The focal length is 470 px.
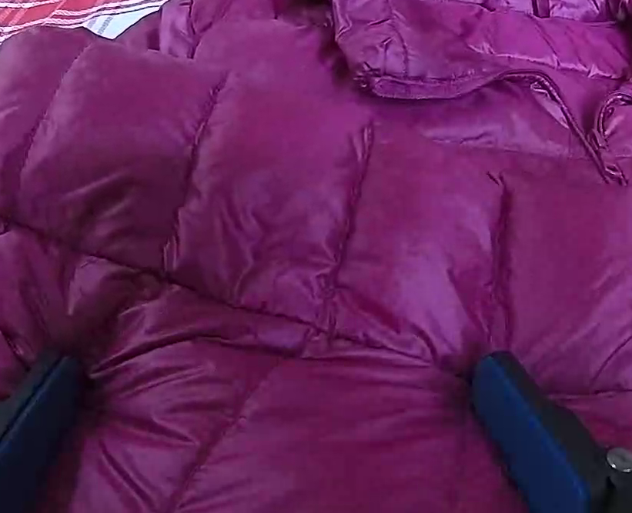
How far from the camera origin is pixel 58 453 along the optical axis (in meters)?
0.085

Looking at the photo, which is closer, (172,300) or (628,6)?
(172,300)

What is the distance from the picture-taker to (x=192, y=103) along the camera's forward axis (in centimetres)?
11.9

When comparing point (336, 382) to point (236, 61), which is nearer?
point (336, 382)

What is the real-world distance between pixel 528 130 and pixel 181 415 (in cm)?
14.5

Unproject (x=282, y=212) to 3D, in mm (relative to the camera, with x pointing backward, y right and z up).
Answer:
(-112, -8, 10)

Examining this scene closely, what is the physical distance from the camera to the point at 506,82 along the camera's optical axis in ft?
0.538

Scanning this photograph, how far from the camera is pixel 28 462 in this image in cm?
7.3

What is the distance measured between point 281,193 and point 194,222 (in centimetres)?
2.2

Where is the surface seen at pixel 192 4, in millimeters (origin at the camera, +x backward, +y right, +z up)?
(-177, -52, 108)

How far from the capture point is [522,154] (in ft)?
0.476

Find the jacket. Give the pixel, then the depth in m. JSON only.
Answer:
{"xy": [424, 228], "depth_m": 0.115}

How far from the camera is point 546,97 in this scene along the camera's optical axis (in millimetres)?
167

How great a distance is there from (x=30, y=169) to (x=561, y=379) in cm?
14.3

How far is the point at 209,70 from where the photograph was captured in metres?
0.128

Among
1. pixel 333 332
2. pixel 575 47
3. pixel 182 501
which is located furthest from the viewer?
pixel 575 47

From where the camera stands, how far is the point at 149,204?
10.9 centimetres

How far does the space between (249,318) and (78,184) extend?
0.179 feet
